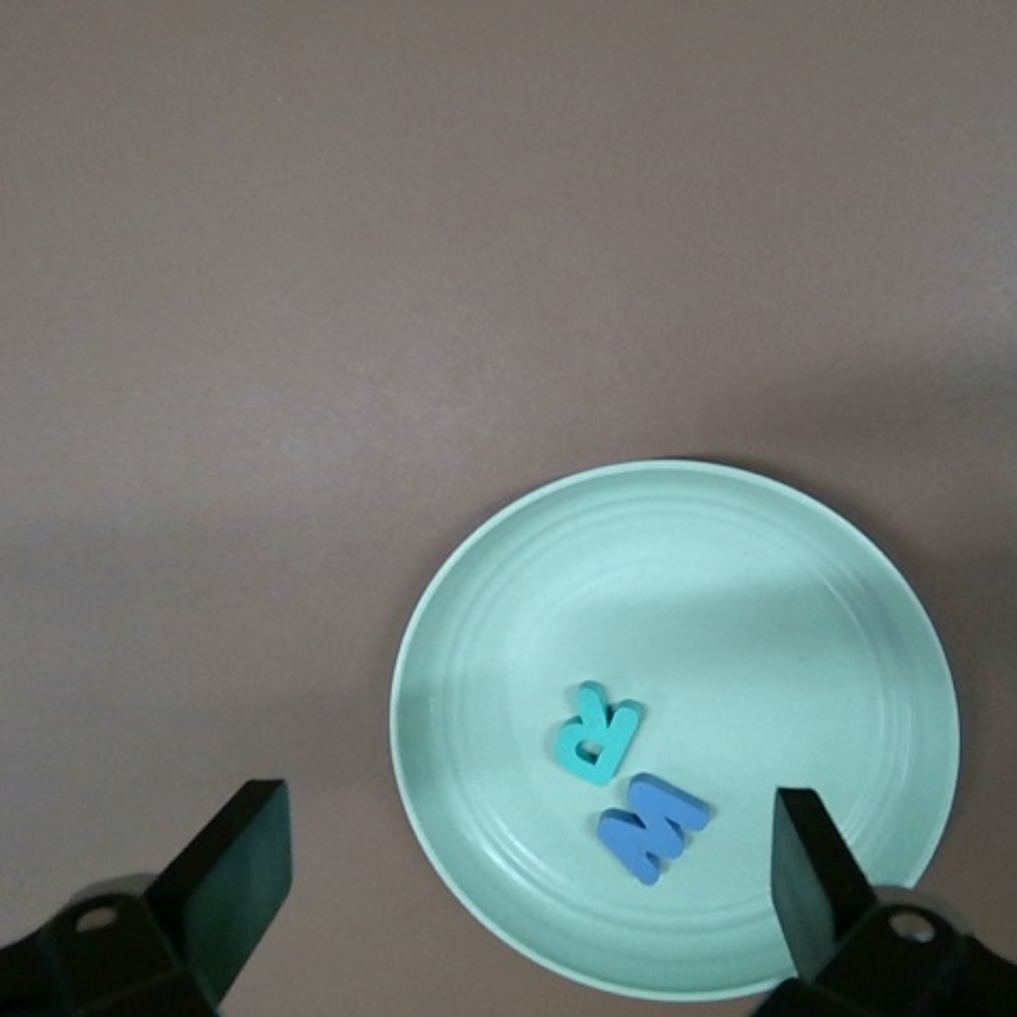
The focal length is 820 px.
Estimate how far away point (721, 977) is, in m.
0.30
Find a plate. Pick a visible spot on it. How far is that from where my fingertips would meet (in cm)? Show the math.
Where the fingertips would meet: at (533, 828), depth ≈ 16.4 cm
Plate: at (698, 592), depth ≈ 30.0 cm
Ahead = object depth − fingertip depth = 30.0 − 16.4 = 13.6 cm
Right of the fingertips ≈ 5.2 cm
Down from the fingertips ≈ -3.5 cm
Straight-line distance = √(ahead² + right² + down²) = √(13.6² + 5.2² + (-3.5)²) = 15.0 cm
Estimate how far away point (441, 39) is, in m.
0.29
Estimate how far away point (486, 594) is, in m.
0.30
